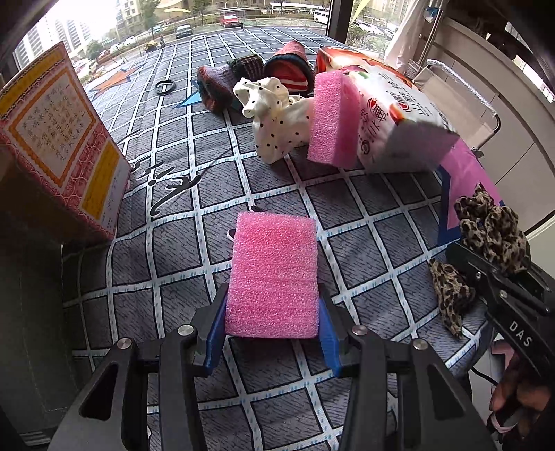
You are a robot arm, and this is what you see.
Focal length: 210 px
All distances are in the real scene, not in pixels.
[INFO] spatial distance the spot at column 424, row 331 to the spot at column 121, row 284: 22 cm
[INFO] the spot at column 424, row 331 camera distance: 11 cm
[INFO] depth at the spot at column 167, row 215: 14 cm
